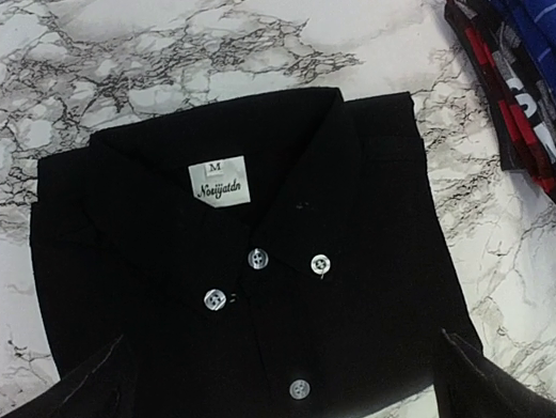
Q: If the image were mistakenly rotated 180 degrees, which side of centre would the black cloth at column 130, row 251 land on, left or right?
A: right
Q: The black cloth at column 130, row 251 should sit in the middle of the final image. Adding canvas is not allowed, only trimming: which side, left or right?
A: right
